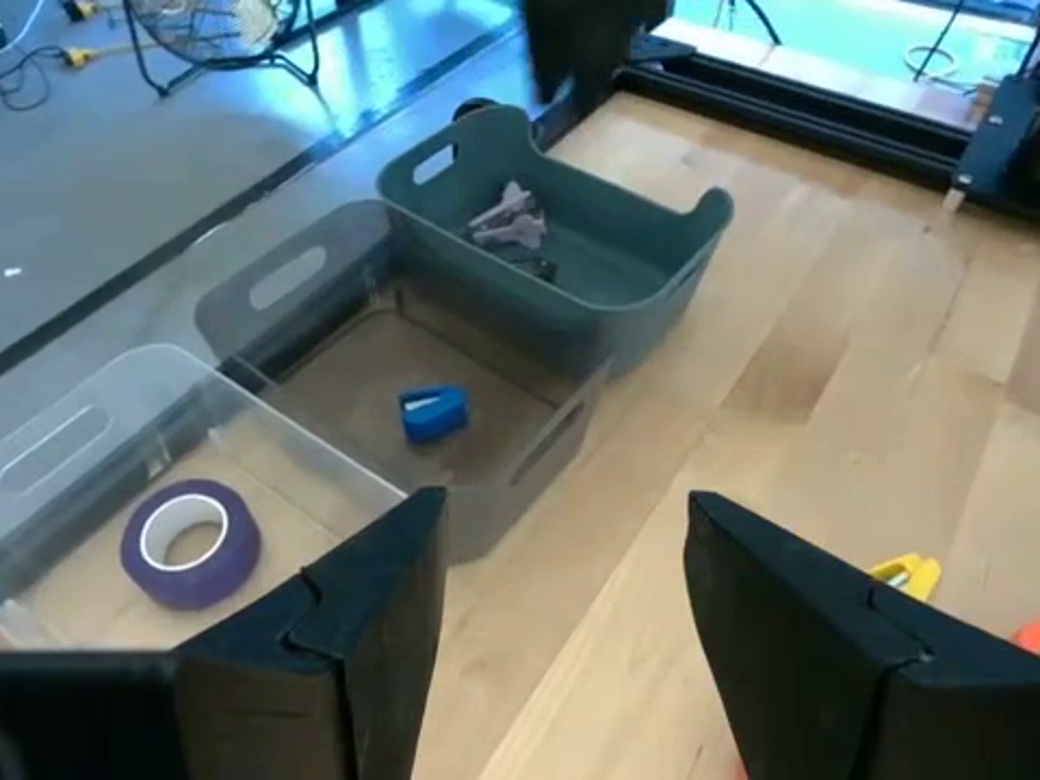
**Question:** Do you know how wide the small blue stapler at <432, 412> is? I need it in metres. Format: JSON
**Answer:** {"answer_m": 0.039}

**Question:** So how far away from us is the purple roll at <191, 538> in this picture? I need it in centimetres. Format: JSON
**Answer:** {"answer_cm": 36.9}

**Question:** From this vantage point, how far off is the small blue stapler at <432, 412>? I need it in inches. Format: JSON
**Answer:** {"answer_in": 15.8}

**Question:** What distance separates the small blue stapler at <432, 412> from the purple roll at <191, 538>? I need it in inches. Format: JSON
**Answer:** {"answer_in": 5.7}

